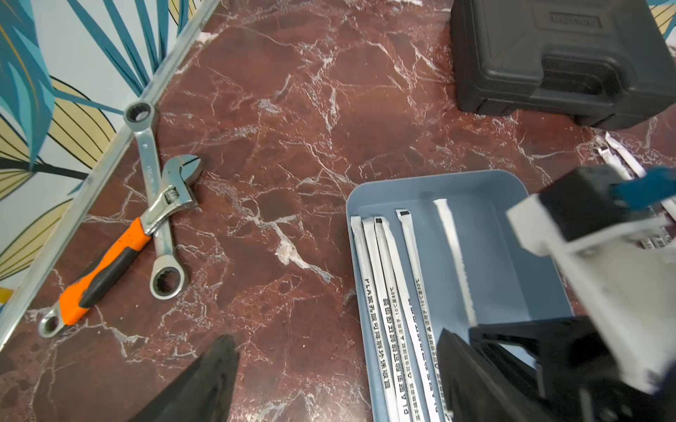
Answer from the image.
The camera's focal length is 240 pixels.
Horizontally, the adjustable wrench at (104, 271) is offset from the gripper to the left.
Along the gripper's pointing direction, the adjustable wrench at (104, 271) lies ahead of the fingertips by 11.5 centimetres.
